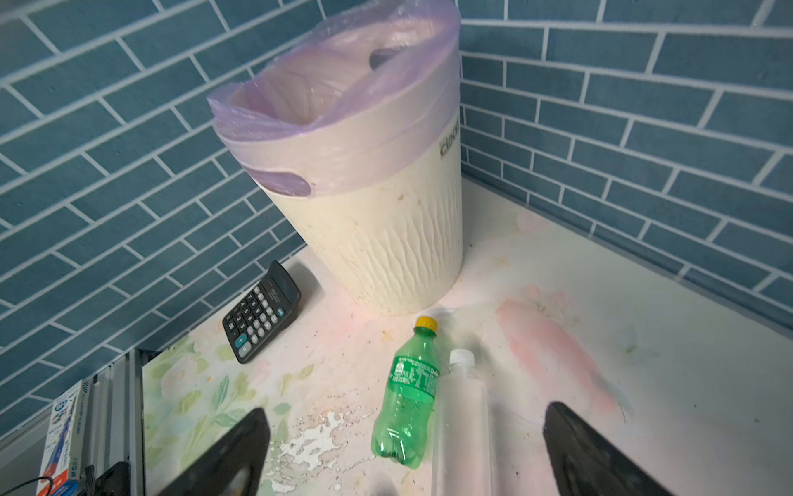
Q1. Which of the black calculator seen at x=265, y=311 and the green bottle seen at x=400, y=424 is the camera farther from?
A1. The black calculator.

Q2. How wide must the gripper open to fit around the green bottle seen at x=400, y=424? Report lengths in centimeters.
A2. Something like 5.7 cm.

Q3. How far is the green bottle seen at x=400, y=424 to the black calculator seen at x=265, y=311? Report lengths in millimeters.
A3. That's roughly 317 mm.

